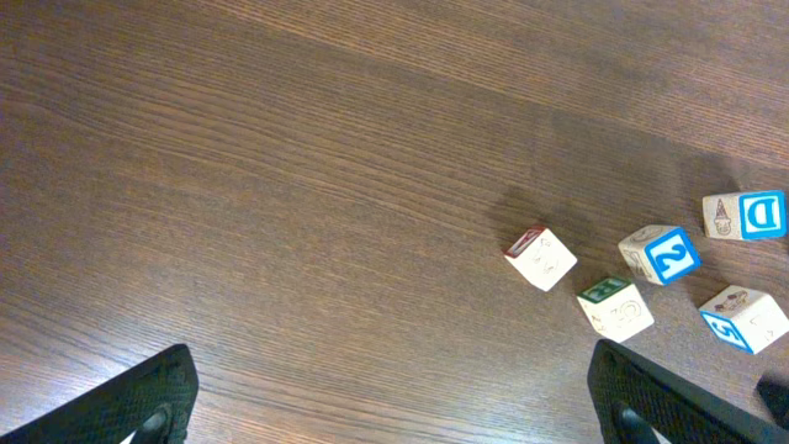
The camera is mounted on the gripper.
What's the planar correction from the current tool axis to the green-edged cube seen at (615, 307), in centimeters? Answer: right: 14.7 centimeters, then down: 9.5 centimeters
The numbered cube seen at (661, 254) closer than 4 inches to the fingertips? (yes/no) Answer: no
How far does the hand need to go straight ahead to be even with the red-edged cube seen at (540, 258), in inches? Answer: 6.1 inches
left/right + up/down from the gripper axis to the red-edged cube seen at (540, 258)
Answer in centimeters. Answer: right: 9.6 centimeters, then down: 6.4 centimeters
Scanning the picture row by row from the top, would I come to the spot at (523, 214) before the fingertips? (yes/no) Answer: yes
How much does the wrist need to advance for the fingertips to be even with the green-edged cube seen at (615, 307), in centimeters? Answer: 14.2 centimeters
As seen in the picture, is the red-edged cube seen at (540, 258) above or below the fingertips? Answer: above
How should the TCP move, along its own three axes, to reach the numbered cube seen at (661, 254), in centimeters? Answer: right: 17.7 centimeters, then down: 6.2 centimeters, then forward: 15.7 centimeters
